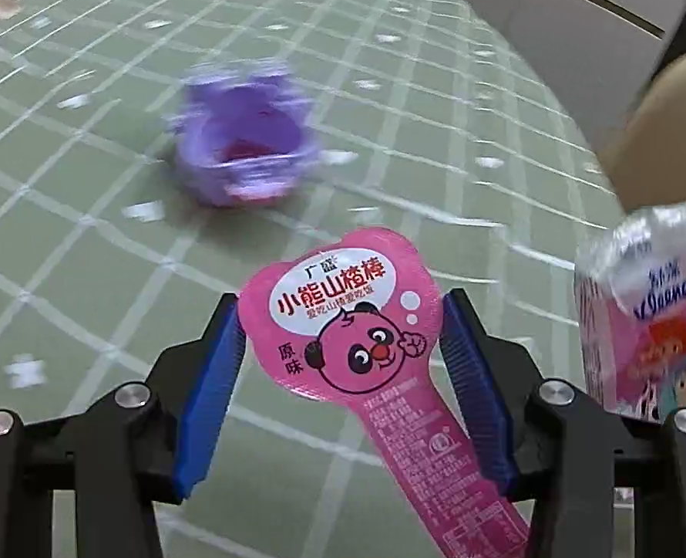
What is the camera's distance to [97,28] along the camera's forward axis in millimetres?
308

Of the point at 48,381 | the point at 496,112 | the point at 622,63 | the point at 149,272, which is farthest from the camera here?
the point at 622,63

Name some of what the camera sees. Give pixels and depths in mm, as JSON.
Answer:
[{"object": "pink snack lid", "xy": [357, 339], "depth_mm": 114}, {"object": "purple crumpled cup", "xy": [241, 143], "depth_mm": 234}]

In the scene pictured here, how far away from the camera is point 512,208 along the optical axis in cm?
28.2

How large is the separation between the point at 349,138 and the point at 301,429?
18.5 cm

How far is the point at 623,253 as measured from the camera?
149mm

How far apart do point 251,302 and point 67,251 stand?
0.127m

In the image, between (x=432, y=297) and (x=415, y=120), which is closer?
(x=432, y=297)

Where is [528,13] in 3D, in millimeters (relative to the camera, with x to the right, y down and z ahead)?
(485, -659, 1004)

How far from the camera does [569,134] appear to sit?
368mm

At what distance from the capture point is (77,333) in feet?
0.559

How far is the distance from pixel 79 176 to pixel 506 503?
0.236 metres

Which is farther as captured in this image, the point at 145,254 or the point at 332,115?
the point at 332,115

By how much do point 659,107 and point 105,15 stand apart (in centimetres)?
64.7

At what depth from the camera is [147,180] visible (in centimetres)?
22.7

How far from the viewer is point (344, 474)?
16.6 cm

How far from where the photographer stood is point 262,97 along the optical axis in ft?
0.730

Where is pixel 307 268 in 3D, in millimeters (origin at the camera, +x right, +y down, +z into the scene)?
(-9, -3, 120)
